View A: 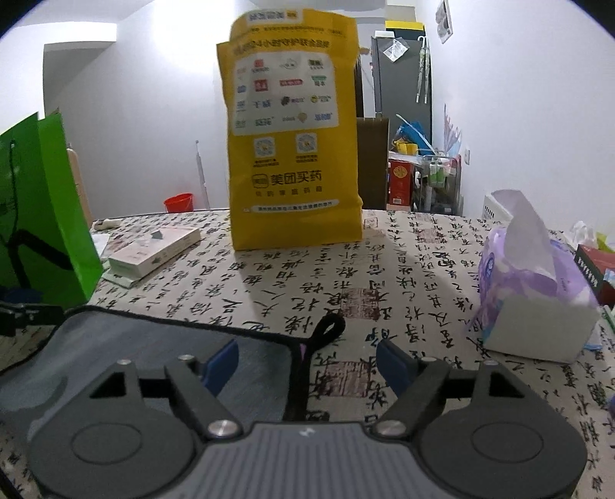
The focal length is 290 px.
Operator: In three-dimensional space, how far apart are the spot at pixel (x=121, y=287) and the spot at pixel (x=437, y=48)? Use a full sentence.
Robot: The direct distance between the spot at pixel (x=121, y=287) and the spot at pixel (x=437, y=48) works out to 263.0 centimetres.
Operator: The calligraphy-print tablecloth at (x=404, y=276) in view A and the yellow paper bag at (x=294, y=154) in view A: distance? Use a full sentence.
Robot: The vector from the calligraphy-print tablecloth at (x=404, y=276) in view A to the yellow paper bag at (x=294, y=154) in view A has a length of 18.4 centimetres.
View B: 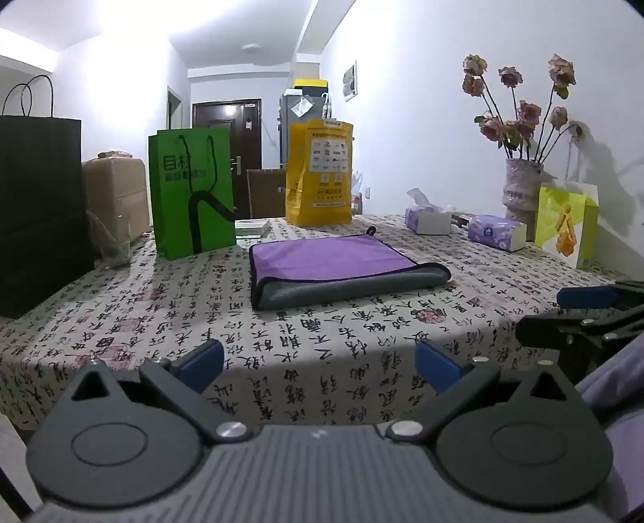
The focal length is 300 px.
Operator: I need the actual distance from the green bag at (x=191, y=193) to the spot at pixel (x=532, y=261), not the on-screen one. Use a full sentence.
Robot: Measured point to point, the green bag at (x=191, y=193) and the spot at pixel (x=532, y=261) are 75.1 centimetres apart.
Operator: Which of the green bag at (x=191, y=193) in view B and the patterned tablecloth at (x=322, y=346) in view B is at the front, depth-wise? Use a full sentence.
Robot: Between the patterned tablecloth at (x=322, y=346) in view B and the green bag at (x=191, y=193) in view B, the nearer to the camera turns out to be the patterned tablecloth.
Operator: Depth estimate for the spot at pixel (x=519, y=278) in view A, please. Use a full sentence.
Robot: Looking through the camera, the spot at pixel (x=519, y=278) in view A is about 17.0 centimetres away.
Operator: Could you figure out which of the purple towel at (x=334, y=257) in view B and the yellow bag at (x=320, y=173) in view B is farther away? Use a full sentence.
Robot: Ranking the purple towel at (x=334, y=257) in view B and the yellow bag at (x=320, y=173) in view B by depth, the farther comes out as the yellow bag.
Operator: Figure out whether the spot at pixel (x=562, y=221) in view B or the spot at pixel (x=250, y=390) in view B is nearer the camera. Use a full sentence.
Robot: Depth-wise, of the spot at pixel (x=250, y=390) in view B and the spot at pixel (x=562, y=221) in view B, the nearer is the spot at pixel (x=250, y=390) in view B.
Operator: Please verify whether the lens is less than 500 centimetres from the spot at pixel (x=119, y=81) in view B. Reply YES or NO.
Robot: YES
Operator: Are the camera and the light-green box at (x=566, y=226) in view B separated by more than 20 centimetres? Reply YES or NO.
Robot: YES
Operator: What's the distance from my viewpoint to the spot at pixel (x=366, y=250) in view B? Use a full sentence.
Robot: The picture puts the spot at pixel (x=366, y=250) in view B at a depth of 60.5 centimetres.
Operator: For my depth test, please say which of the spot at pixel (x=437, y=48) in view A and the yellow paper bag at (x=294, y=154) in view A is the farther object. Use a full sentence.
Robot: Of the spot at pixel (x=437, y=48) in view A and the yellow paper bag at (x=294, y=154) in view A, the camera is farther from the spot at pixel (x=437, y=48) in view A.
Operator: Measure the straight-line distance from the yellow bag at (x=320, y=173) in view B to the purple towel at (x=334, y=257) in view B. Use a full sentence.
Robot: The yellow bag at (x=320, y=173) in view B and the purple towel at (x=334, y=257) in view B are 34.4 centimetres apart.
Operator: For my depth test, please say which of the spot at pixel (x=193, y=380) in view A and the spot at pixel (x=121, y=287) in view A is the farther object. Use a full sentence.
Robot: Given the spot at pixel (x=193, y=380) in view A and the spot at pixel (x=121, y=287) in view A, the farther one from the lens is the spot at pixel (x=121, y=287) in view A.
